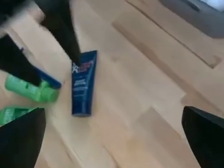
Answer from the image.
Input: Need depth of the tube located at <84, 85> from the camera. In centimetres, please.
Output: 30.2
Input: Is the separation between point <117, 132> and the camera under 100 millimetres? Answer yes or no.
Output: no
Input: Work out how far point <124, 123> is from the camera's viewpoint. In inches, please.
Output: 11.5
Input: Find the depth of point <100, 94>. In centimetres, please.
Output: 31.2
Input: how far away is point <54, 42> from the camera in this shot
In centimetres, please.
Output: 35.8
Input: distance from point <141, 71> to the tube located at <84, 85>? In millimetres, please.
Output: 84
